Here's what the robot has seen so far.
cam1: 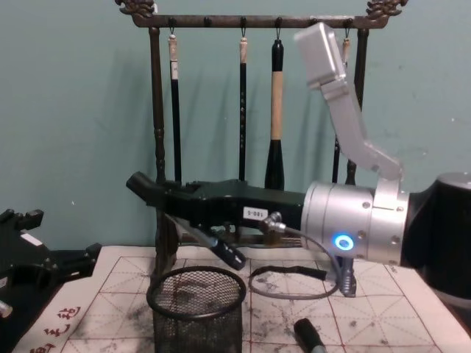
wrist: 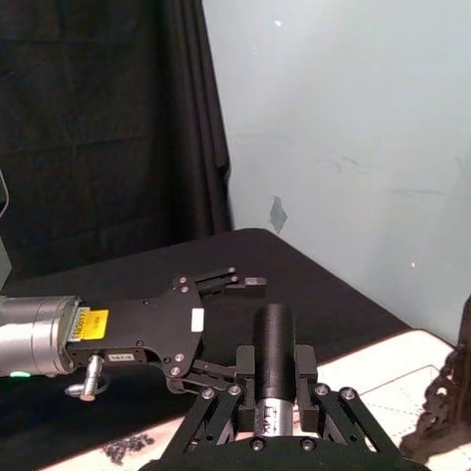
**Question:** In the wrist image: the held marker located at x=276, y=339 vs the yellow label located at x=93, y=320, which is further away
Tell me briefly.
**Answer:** The yellow label, by depth.

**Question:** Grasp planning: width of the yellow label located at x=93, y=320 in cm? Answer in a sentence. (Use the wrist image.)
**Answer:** I'd estimate 2.2 centimetres.

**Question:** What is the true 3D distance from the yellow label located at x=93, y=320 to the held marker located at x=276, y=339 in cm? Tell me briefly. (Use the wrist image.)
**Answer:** Around 18.4 centimetres.

